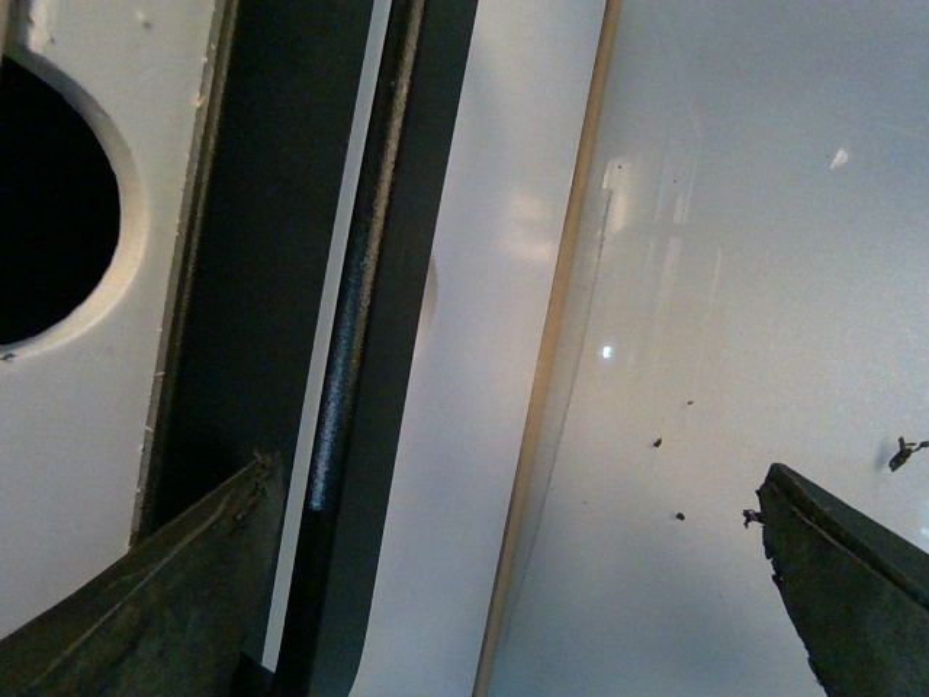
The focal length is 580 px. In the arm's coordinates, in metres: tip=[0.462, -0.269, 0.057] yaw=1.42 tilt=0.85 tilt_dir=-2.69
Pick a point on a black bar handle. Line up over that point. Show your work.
Black bar handle: at (350, 292)
Going straight down, the gripper lands at: (682, 460)
Error right in the picture ~ -0.009 m
Error up in the picture ~ 0.027 m
Picture right, in the arm's axes = (cos(yaw), sin(yaw)) = (cos(1.42), sin(1.42)) = (0.150, 0.989)
Picture up, in the arm's axes = (-sin(yaw), cos(yaw)) = (-0.989, 0.150)
Move = error right * picture right + error up * picture up = -0.009 * (0.150, 0.989) + 0.027 * (-0.989, 0.150) = (-0.028, -0.005) m
New position = tip + move = (0.462, -0.269) + (-0.028, -0.005) = (0.434, -0.274) m
Length of the move = sqrt((-0.028)**2 + (-0.005)**2) = 0.028 m
Already lined up (within 0.02 m)? 0.028 >= 0.02, so no
